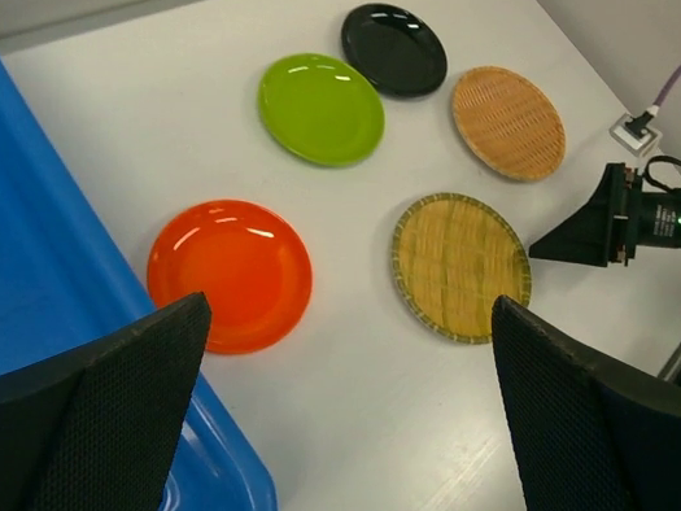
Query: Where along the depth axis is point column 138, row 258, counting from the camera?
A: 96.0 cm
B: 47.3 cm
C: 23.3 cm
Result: B
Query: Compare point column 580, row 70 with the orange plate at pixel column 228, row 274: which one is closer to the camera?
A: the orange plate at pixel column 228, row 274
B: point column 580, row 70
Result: A
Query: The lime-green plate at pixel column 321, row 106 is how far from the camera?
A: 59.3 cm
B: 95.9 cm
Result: A
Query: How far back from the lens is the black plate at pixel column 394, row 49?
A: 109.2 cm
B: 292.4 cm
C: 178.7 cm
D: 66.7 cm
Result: D
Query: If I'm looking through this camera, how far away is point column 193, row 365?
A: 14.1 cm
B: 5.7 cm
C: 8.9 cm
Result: A
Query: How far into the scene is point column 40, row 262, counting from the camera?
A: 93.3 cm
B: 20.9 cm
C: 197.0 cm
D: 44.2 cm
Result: D
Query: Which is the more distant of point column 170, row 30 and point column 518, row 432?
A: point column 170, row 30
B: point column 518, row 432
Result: A
